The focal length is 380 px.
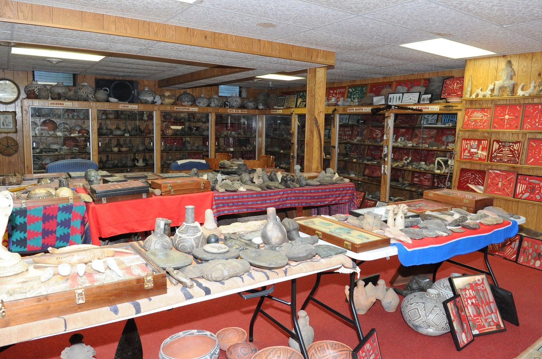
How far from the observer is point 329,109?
796cm

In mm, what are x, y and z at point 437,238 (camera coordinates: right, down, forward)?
(1242, 439, 2857)

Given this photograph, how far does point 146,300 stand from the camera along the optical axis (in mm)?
1724

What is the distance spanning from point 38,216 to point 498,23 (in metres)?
4.45

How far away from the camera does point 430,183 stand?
645 cm

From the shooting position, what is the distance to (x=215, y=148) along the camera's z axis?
29.3ft

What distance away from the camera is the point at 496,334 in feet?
10.1

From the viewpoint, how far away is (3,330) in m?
1.44

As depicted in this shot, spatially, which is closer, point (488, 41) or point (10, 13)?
point (10, 13)

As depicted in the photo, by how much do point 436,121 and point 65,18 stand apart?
543cm

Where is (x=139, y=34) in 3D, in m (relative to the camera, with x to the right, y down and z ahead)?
(-1.27, -1.41, 3.71)

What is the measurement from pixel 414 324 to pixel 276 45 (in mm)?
3347

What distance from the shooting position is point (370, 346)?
2.35 metres

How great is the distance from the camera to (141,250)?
214cm

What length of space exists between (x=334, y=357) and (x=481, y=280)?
157cm

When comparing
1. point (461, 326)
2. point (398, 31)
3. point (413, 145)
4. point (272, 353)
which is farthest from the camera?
point (413, 145)

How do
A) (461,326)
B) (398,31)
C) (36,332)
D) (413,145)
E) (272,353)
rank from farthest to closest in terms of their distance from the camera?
(413,145) → (398,31) → (461,326) → (272,353) → (36,332)

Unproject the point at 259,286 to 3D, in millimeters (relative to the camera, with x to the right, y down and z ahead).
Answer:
(-57, 558, 1996)

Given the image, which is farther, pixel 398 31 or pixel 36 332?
pixel 398 31

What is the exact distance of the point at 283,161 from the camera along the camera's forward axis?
9.36m

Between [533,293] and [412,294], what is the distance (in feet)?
5.24

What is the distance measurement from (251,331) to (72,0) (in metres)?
2.98
